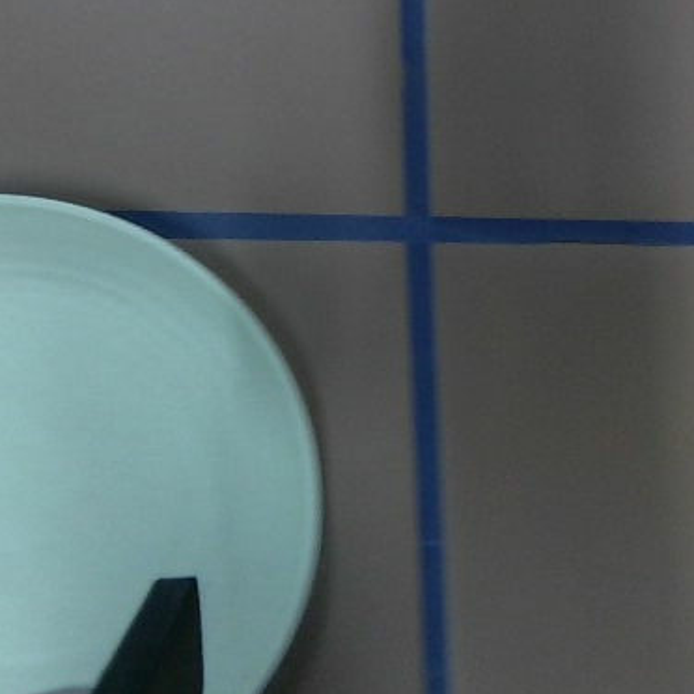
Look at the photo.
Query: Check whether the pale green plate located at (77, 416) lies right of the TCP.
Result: no
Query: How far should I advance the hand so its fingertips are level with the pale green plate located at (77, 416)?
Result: 137 millimetres in the pointing direction.
